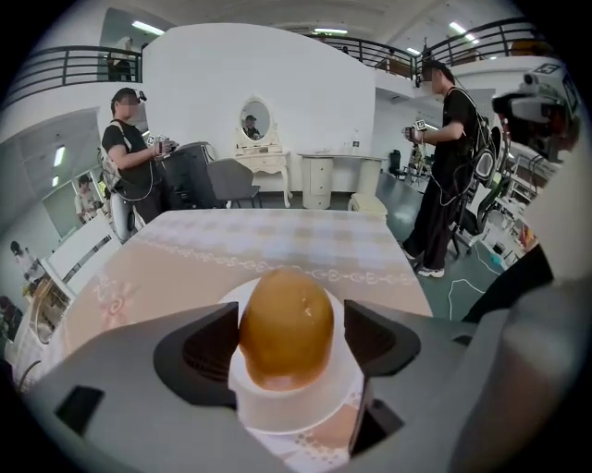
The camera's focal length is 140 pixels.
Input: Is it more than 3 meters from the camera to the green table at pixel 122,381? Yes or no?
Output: I can't spot any green table.
Input: Give the pixel coordinates of a white dressing table.
Output: 264,165
